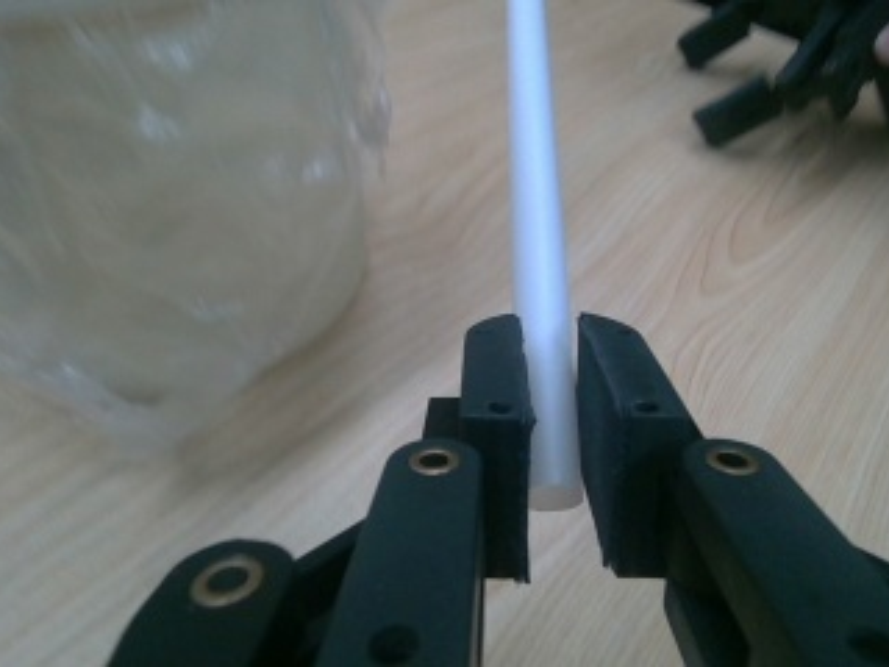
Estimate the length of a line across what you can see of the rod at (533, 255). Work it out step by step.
Real span ≈ 1.0 cm
Edge pixels: (514, 257), (564, 253)
Span in pixels = √((564 - 514)² + (257 - 253)²) = 50 px
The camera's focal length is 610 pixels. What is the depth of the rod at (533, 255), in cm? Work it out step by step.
Depth = focal length · real span / span in pixels = 610 · 1.0 / 50 = 12.2 cm
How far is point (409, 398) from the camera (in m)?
0.21
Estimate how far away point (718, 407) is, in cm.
21.8
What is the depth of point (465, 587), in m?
0.05
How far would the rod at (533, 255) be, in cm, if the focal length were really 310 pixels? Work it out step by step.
Depth = focal length · real span / span in pixels = 310 · 1.0 / 50 = 6.2 cm
